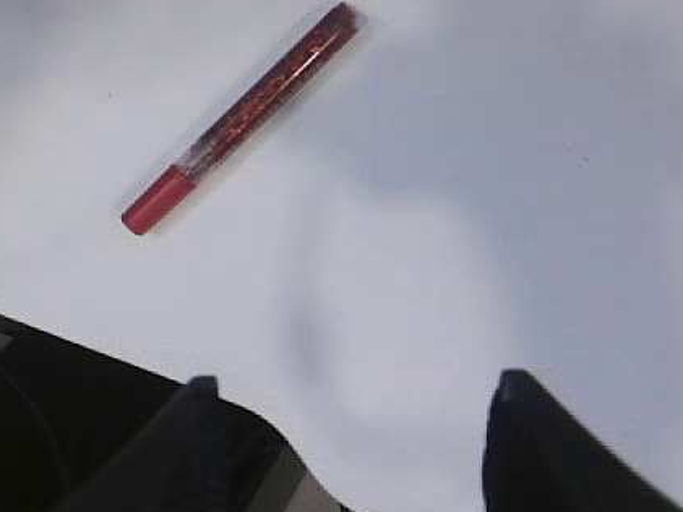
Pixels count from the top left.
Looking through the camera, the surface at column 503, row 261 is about 33.4 centimeters away.
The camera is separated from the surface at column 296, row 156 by 34.0 centimeters.
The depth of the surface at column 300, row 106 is 33.8 centimeters.
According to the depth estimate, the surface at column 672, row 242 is 32.8 centimeters from the camera.
